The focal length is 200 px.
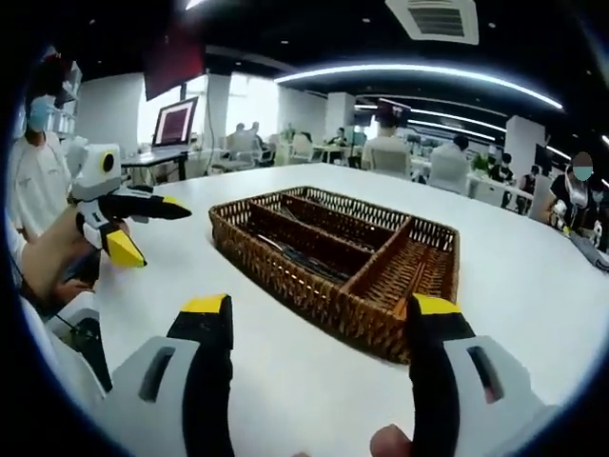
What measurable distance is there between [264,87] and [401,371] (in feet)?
17.241

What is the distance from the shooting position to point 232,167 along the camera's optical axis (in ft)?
8.286

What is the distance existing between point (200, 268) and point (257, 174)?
0.634 metres

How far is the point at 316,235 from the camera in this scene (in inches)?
10.41

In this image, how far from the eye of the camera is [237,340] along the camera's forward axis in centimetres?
14.5

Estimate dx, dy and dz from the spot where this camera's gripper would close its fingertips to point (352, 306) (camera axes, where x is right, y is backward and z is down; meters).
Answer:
(0.018, -0.021, 0.019)

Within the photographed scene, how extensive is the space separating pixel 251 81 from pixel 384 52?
2.990m

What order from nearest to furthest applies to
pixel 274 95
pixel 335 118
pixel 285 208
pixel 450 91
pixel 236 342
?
pixel 236 342
pixel 285 208
pixel 450 91
pixel 274 95
pixel 335 118

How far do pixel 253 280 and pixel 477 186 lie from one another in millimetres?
2487

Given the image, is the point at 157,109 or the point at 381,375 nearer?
the point at 381,375

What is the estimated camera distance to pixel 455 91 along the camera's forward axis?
3009mm

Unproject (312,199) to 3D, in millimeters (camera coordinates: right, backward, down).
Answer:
(-8, -459, -31)

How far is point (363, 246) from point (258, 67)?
16.834ft

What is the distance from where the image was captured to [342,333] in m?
0.165

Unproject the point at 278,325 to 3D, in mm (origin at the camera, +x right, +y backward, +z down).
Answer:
(-36, -170, 107)

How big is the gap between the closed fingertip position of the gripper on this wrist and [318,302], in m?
0.050

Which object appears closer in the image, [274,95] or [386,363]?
[386,363]

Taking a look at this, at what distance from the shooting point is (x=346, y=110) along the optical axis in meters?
5.011

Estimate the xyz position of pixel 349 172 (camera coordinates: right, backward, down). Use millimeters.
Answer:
(172, -1018, -208)

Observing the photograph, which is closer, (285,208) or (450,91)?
(285,208)

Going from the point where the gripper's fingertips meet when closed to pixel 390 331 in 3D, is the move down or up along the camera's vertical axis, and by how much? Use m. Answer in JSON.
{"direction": "down", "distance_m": 0.037}

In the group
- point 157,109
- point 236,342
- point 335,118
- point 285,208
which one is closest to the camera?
point 236,342

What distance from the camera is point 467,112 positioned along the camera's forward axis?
10.790 ft

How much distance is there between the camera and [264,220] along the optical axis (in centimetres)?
32.8

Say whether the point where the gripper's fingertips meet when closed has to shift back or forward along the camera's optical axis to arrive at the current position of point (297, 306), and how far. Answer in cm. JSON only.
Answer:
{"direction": "forward", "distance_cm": 6.4}

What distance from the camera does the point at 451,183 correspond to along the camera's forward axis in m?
1.776

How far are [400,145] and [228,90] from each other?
3.805m
